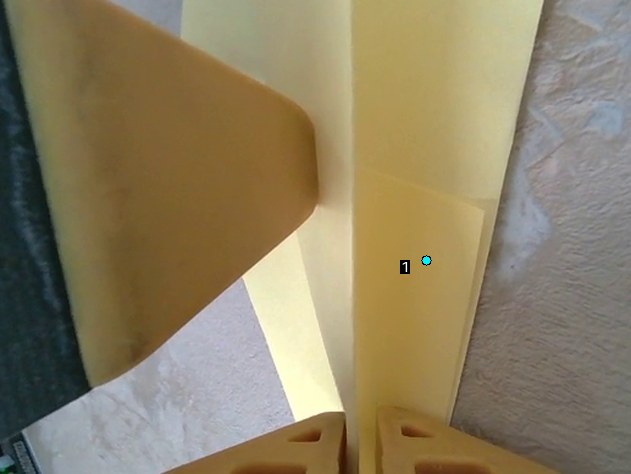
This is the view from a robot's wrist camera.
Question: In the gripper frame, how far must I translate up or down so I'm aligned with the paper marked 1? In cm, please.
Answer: Up: 3.6 cm.

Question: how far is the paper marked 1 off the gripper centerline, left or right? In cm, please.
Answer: Right: 1.0 cm.

